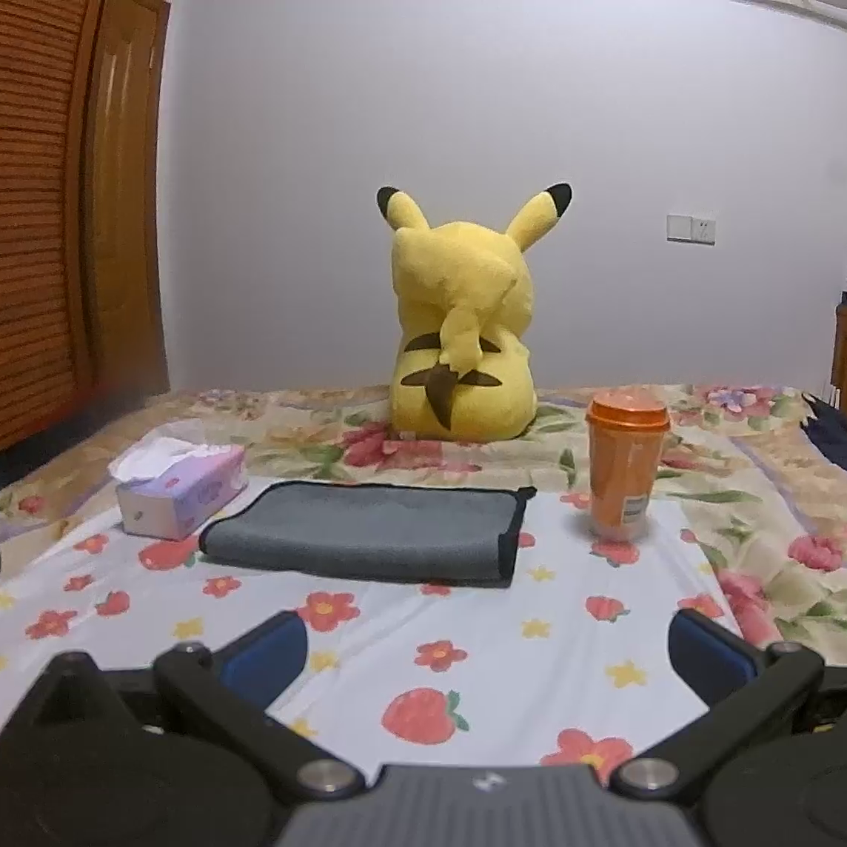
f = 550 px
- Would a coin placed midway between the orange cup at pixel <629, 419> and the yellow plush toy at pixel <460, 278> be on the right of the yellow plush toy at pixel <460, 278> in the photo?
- yes
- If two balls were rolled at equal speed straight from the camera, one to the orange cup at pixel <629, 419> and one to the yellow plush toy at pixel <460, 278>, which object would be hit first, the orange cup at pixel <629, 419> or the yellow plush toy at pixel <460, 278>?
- the orange cup
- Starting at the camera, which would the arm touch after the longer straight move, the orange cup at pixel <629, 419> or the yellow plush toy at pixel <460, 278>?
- the yellow plush toy
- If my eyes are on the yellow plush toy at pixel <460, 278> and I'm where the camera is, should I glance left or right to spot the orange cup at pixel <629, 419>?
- right
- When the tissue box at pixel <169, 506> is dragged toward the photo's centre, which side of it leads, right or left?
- right
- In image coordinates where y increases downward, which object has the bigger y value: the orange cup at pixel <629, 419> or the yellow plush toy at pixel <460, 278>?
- the orange cup
